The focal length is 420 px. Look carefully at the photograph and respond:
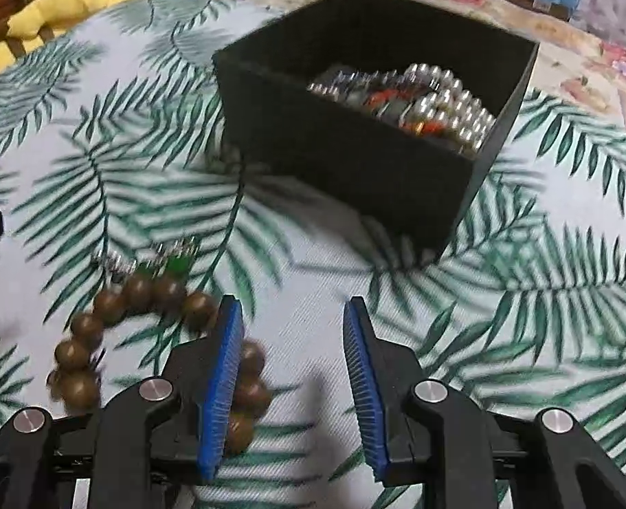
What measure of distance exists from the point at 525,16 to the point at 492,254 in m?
1.25

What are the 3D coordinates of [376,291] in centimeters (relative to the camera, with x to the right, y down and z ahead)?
(2.6, 1.5, 17.0)

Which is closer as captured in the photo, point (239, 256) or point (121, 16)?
point (239, 256)

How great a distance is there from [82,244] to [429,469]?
0.18 metres

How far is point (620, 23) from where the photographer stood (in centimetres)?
132.4

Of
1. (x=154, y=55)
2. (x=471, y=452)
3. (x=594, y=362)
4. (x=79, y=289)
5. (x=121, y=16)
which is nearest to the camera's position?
(x=471, y=452)

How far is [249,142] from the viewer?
207 mm

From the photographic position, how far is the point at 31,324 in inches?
6.19

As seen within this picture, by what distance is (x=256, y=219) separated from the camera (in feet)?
0.63

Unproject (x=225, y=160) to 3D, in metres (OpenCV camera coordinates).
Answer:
(-0.046, -0.049, 0.216)

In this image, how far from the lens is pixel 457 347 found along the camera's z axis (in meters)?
0.15

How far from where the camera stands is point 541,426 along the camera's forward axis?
70mm

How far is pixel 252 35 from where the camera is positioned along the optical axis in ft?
0.62

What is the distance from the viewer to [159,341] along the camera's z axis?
0.16 metres

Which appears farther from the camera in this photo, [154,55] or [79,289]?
[154,55]

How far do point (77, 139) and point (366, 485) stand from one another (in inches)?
9.72

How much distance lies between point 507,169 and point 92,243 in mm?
218
